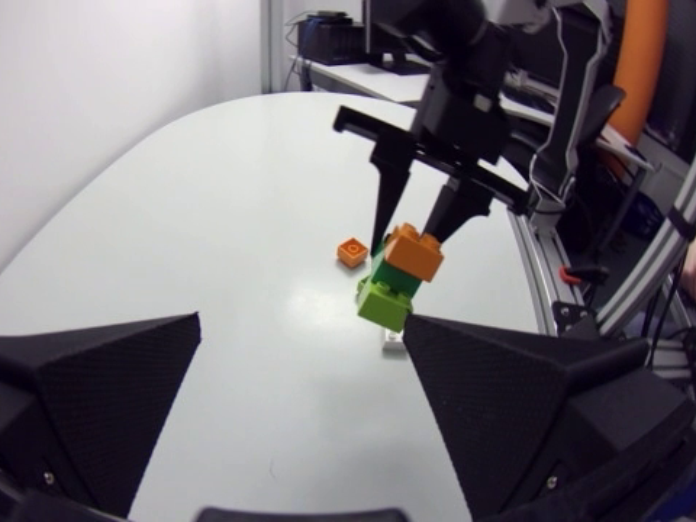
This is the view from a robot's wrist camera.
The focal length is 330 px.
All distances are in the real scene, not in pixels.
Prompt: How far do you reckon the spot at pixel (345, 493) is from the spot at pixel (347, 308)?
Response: 8.9 in

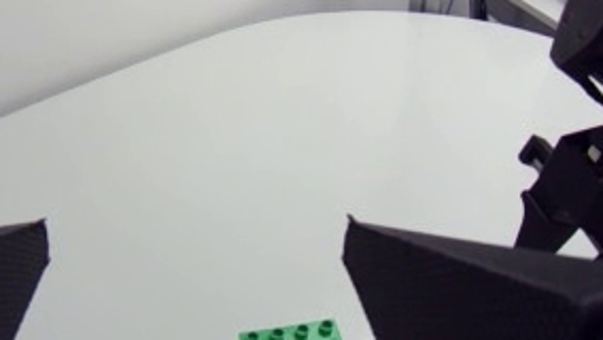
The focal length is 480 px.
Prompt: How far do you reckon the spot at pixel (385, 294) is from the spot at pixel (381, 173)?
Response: 15.3 in

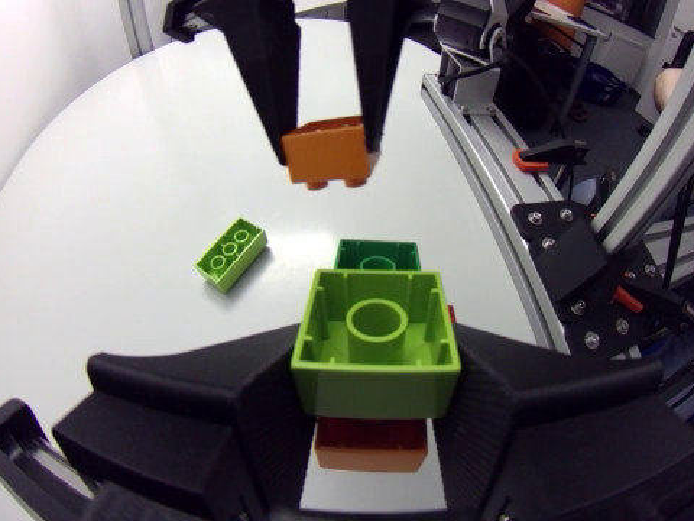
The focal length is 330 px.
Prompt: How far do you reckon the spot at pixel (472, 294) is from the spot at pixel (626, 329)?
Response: 5.6 in

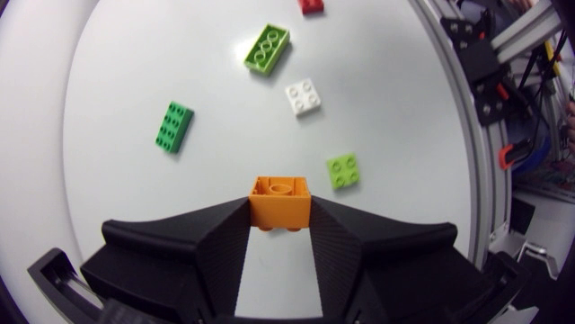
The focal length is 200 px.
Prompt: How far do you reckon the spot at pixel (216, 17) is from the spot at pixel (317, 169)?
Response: 10.7 in

